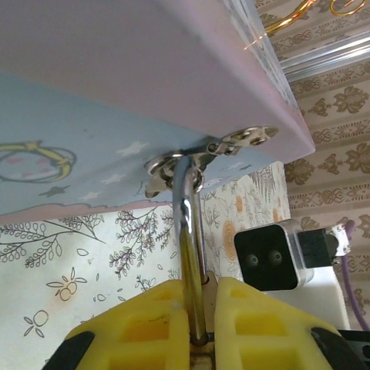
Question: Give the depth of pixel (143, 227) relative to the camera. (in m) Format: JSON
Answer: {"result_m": 0.177}

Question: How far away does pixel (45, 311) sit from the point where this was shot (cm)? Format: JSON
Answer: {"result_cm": 11.5}

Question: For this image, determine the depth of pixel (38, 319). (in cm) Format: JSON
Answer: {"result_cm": 11.3}

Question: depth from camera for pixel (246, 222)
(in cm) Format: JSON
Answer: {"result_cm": 34.6}

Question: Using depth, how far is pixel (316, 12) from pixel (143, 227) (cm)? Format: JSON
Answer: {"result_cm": 62.4}

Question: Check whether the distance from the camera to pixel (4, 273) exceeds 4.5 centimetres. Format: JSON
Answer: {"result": true}

